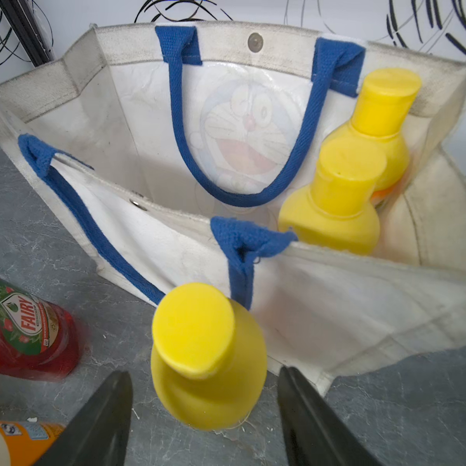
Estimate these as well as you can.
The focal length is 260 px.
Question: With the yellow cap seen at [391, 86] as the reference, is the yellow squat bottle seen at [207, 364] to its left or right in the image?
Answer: left

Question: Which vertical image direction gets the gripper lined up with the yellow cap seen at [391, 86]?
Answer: up

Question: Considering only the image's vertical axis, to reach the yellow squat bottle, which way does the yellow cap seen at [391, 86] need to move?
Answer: down

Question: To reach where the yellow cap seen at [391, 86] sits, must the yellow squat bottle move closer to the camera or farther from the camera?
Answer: farther

